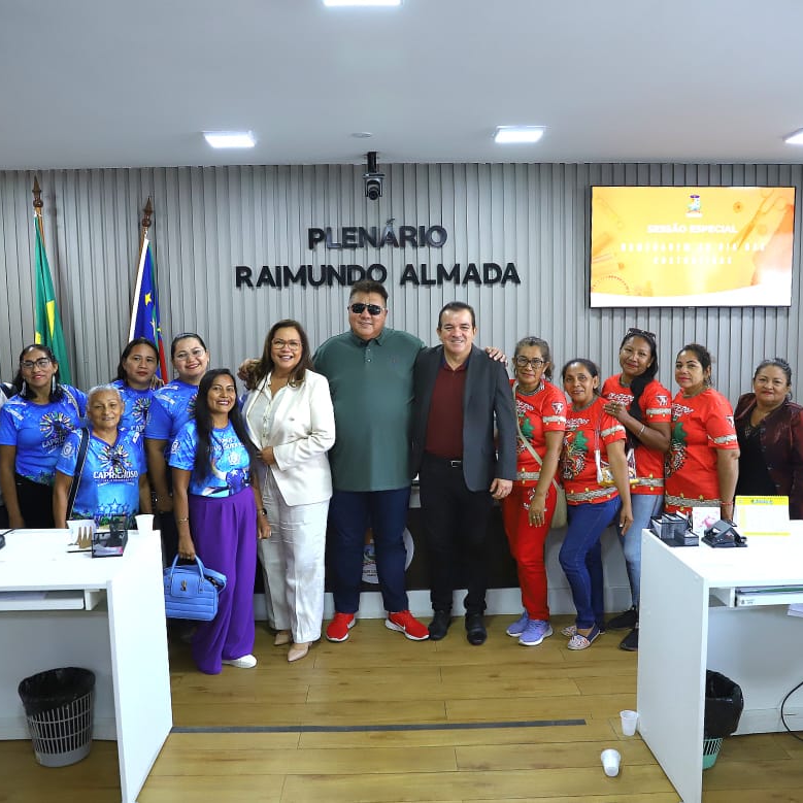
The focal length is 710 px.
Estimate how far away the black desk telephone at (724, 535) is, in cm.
248.4
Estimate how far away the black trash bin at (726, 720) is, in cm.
248.0
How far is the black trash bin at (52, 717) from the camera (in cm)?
258.8
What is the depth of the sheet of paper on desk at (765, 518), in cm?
258.6
